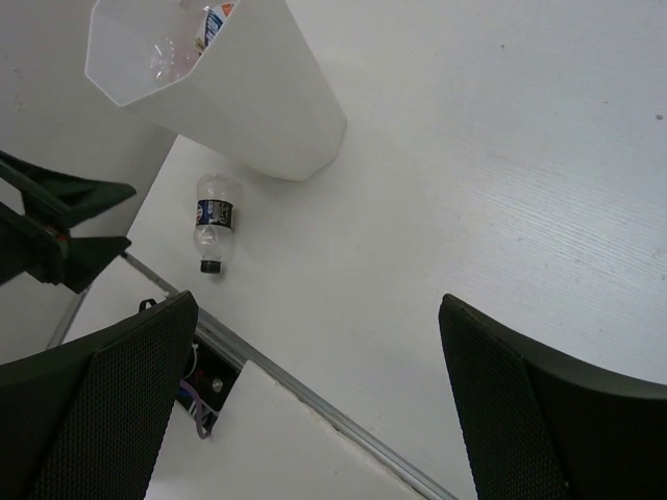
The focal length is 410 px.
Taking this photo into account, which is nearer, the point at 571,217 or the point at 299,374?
the point at 571,217

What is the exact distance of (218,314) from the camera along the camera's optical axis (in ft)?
2.134

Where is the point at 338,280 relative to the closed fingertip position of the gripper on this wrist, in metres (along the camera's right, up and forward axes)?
(0.012, -0.017, 0.423)

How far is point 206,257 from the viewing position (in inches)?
25.13

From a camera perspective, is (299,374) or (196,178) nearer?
(299,374)

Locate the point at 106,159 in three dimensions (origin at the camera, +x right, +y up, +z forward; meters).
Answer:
(-0.417, 0.177, 0.743)

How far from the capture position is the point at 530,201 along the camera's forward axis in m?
0.485

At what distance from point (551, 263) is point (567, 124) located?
17.1 cm

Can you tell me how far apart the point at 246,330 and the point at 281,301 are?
0.245ft

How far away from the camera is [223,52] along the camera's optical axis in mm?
366

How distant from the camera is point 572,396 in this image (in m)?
0.066

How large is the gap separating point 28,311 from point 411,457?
2.387 feet

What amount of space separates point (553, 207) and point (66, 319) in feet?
2.888

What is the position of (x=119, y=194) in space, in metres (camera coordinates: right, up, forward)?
(-0.212, 0.061, 0.400)

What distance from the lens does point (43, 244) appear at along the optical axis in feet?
1.198

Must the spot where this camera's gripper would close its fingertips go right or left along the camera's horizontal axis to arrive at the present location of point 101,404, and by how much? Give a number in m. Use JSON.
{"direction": "left", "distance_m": 0.046}

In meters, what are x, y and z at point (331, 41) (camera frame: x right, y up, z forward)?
(-0.003, 0.355, 0.669)

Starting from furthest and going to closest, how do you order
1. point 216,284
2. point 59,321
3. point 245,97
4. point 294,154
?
1. point 59,321
2. point 216,284
3. point 294,154
4. point 245,97

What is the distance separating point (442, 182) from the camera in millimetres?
537

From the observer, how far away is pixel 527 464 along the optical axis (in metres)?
0.082

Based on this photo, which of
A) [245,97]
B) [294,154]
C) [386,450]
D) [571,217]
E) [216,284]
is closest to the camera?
[245,97]

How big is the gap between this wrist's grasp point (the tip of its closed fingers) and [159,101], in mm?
321

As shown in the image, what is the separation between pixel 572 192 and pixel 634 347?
0.179 metres

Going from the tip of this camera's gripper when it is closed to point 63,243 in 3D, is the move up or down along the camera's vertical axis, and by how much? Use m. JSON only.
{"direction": "up", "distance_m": 0.029}

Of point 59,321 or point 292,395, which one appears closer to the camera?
point 292,395

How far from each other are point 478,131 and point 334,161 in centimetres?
20.9

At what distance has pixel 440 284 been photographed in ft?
1.676
